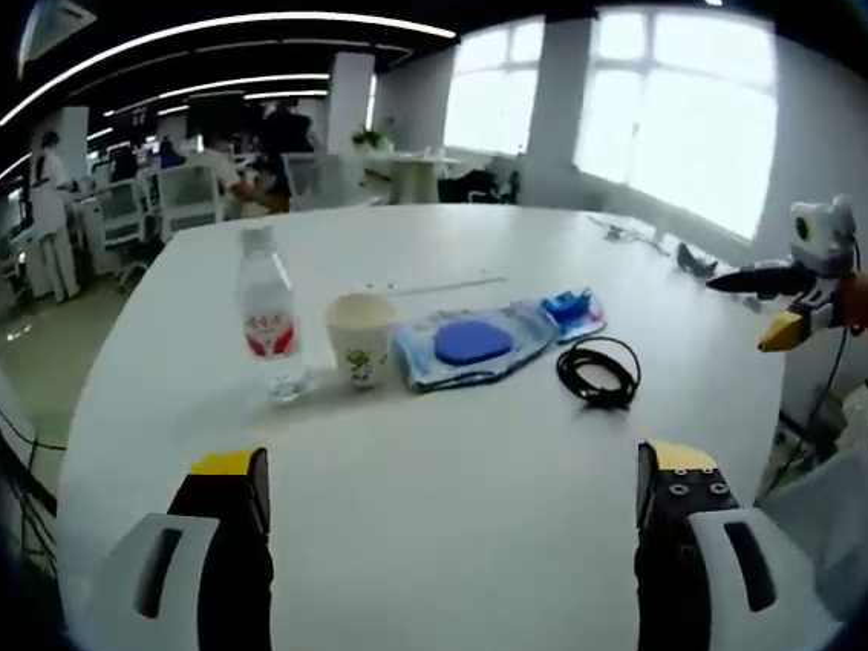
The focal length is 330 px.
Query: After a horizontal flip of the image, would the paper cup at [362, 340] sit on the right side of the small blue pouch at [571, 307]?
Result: yes
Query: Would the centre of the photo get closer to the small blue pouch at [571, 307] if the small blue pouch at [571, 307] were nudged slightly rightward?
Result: no
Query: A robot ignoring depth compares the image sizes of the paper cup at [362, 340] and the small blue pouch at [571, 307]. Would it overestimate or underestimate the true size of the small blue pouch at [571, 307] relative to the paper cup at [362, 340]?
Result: underestimate
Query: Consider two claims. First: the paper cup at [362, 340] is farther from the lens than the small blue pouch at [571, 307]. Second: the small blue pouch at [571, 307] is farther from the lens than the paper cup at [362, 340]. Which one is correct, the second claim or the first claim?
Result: the second claim
